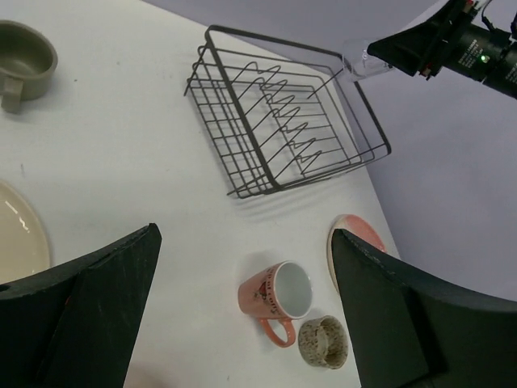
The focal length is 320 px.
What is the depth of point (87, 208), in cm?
34.9
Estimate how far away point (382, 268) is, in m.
0.095
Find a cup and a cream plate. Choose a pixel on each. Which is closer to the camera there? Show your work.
Cup: pixel (275, 297), depth ≈ 36.2 cm
Cream plate: pixel (24, 246), depth ≈ 29.4 cm
Comparison: 29.4 < 36.2
Closer: cream plate
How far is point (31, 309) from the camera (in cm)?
6.6
